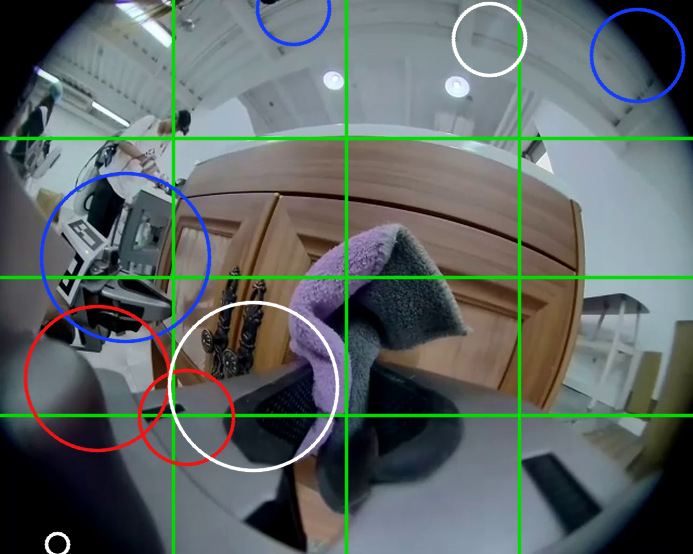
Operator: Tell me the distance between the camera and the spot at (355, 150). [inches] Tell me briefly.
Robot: The camera is 4.8 inches from the spot at (355, 150).
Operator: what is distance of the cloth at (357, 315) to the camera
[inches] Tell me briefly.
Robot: Depth: 3.7 inches.
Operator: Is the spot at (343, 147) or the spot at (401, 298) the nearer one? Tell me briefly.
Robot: The spot at (401, 298), by the look of it.
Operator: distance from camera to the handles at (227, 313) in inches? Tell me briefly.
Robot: The depth is 5.1 inches.
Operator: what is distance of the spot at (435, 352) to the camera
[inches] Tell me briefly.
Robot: The camera is 3.7 inches from the spot at (435, 352).
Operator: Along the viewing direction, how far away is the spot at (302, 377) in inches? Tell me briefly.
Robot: It's roughly 2.9 inches from the lens.
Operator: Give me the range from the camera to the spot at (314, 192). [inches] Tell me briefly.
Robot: Estimated at 5.0 inches.
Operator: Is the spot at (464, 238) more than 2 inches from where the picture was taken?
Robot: Yes
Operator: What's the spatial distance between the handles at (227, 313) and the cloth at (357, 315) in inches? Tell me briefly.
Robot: Straight line: 4.8 inches.
